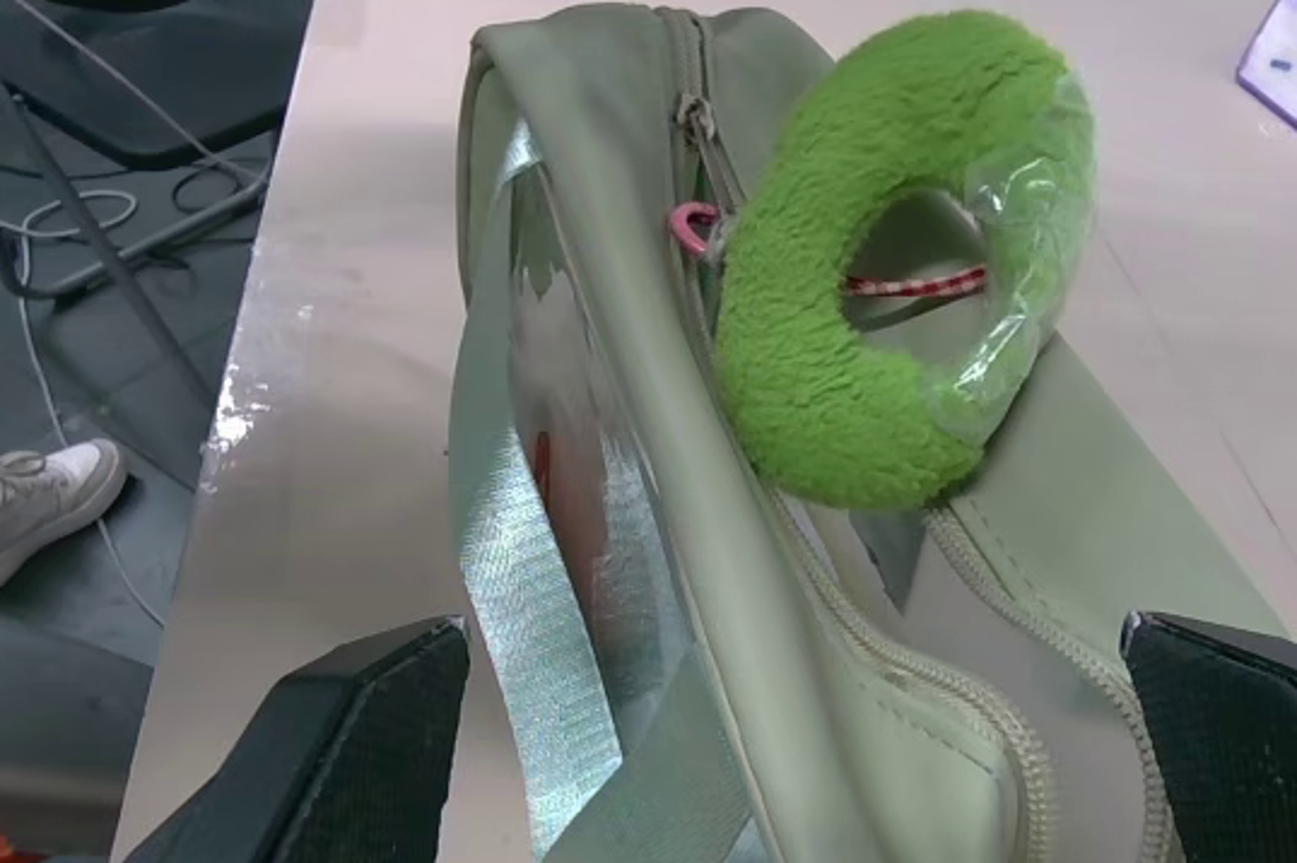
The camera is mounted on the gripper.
The length of the green plush keychain is what (millimeters)? Just the number. 79
Which is farther out, the red checked ribbon or the green plush keychain? red checked ribbon
Ignore everything else; how wide is the green plush keychain (millimeters)? Just the number. 52
